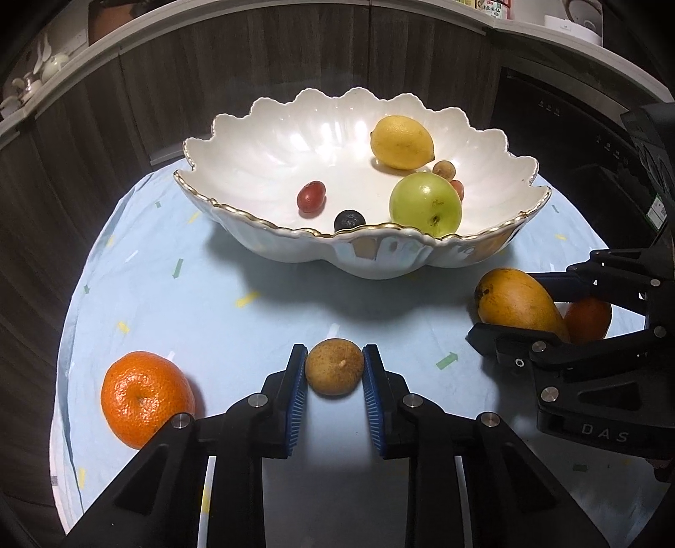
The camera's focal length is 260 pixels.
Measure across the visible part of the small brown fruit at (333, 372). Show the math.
True size: about 2.6 cm
Edge pixels: (331, 397), (337, 338)
Apparent size = sqrt((337 - 331)^2 + (397 - 338)^2) = 59 px
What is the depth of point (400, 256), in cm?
9.8
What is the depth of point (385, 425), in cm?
7.0
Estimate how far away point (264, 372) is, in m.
0.121
